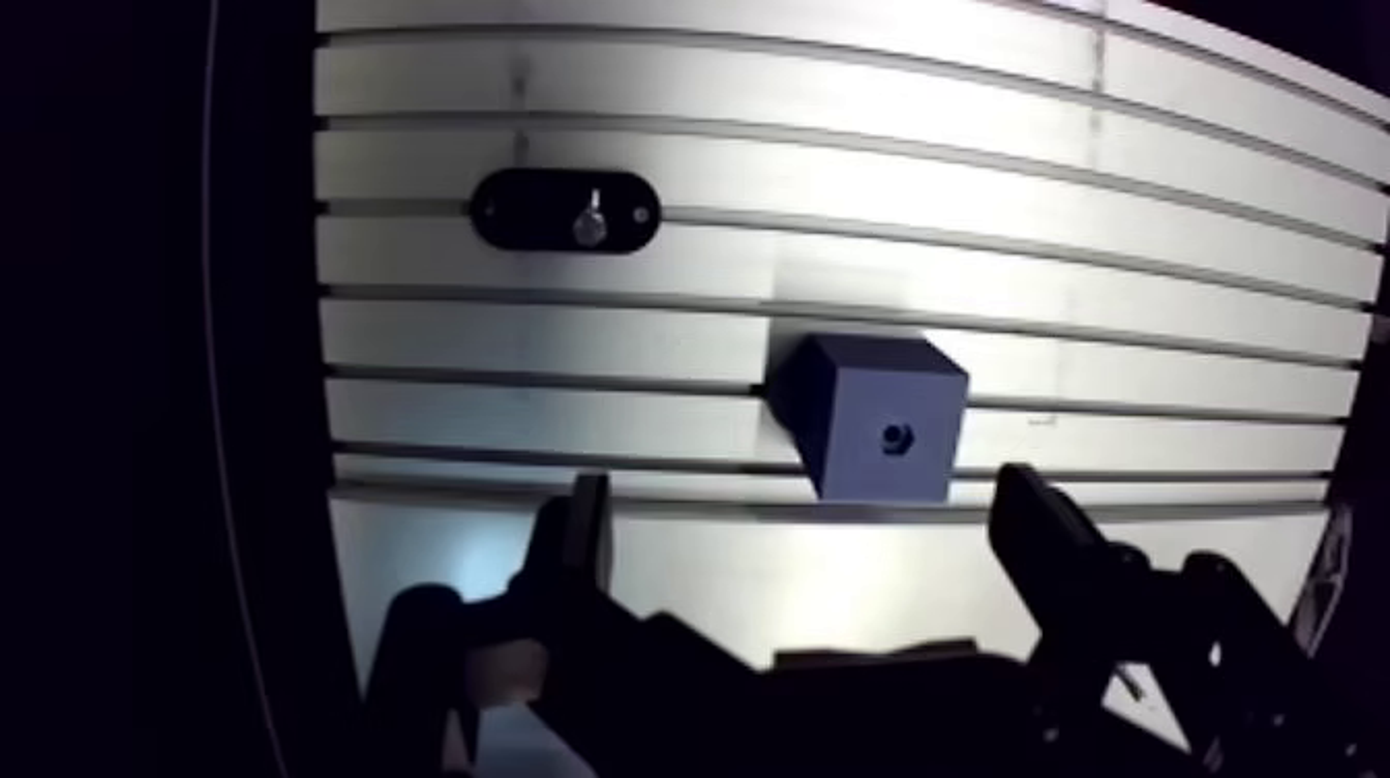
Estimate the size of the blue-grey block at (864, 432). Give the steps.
Actual span: about 9.1 cm
Edge pixels: (862, 502), (869, 338)
Apparent span = sqrt((869 - 862)^2 + (502 - 338)^2) = 164 px
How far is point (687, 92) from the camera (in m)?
0.41
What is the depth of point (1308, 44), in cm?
39.4
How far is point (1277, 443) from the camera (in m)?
0.49
